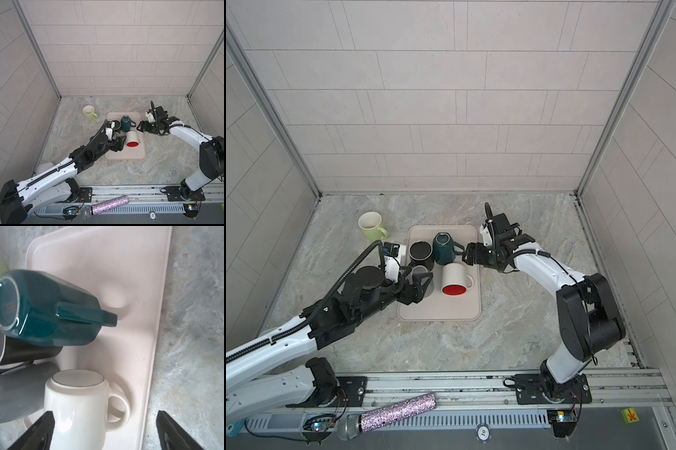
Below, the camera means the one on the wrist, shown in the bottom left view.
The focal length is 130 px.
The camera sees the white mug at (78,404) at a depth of 136 millimetres.
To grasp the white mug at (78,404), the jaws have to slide left.
